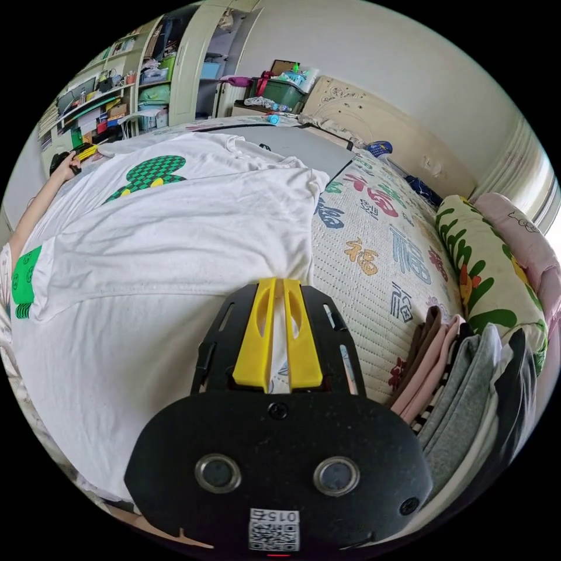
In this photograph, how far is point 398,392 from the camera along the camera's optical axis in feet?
0.516

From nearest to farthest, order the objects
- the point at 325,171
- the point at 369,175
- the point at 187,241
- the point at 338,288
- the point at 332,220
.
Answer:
1. the point at 187,241
2. the point at 338,288
3. the point at 332,220
4. the point at 325,171
5. the point at 369,175

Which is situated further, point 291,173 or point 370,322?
point 291,173

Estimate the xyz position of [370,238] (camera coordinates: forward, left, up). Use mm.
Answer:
(310, -187, 98)

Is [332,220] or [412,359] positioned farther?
[332,220]

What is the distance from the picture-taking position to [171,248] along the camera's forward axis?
6.34 inches

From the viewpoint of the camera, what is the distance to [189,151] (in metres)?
0.296

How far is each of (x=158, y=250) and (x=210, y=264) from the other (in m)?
0.065

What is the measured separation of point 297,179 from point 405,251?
0.313 metres

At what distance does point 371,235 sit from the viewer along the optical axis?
1.053ft

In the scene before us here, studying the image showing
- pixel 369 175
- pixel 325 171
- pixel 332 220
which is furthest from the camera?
pixel 369 175

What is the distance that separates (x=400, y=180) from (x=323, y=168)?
42.40 inches

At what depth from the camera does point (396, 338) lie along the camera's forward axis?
213 millimetres

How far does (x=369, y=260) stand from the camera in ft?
0.900

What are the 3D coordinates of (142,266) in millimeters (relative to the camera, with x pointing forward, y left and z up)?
(143, 150, 21)

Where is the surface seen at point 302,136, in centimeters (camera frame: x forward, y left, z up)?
(69.2, -11.9, 82.1)

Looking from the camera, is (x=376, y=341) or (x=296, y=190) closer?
(x=376, y=341)

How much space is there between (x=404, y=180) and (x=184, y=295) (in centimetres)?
179.0

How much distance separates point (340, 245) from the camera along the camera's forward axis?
0.270 metres

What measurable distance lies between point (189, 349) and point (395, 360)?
0.869ft

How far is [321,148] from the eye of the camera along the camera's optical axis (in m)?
0.615

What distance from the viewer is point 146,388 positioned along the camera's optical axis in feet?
0.339

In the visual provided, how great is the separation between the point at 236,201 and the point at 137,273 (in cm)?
16.7
